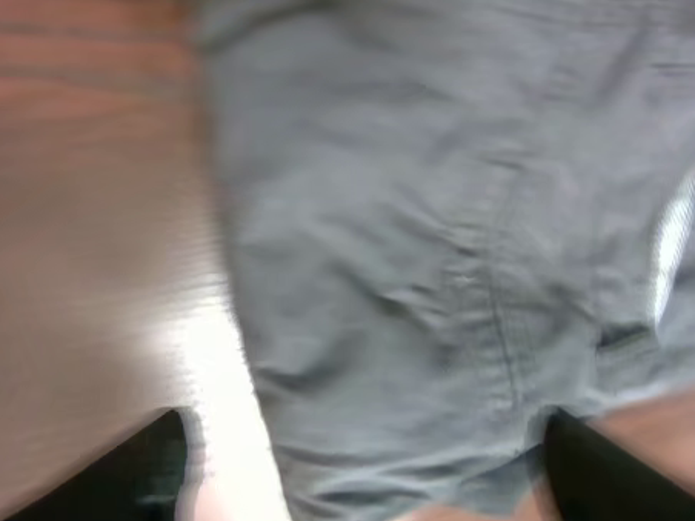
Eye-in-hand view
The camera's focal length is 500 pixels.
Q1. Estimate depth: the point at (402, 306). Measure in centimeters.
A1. 25.0 centimeters

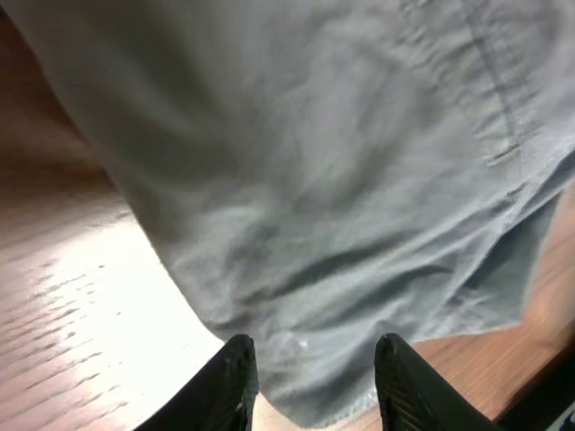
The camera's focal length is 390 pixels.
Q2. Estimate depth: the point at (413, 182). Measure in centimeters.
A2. 14.8 centimeters

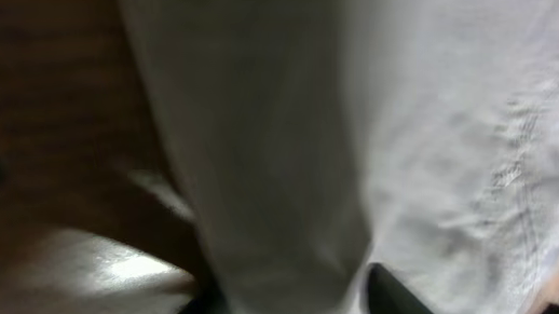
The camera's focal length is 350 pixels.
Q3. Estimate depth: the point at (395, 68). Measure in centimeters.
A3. 9.5 centimeters

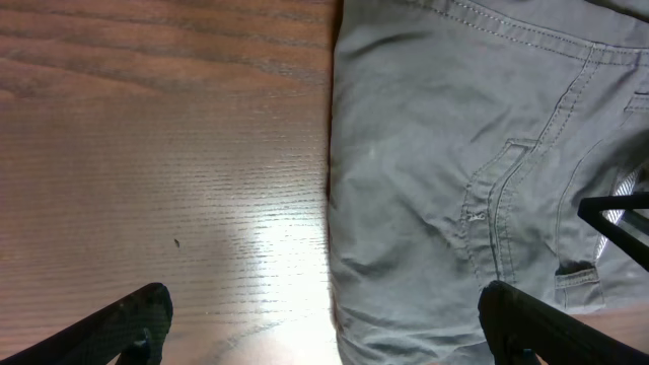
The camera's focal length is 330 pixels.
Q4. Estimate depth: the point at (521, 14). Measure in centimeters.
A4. 22.0 centimeters

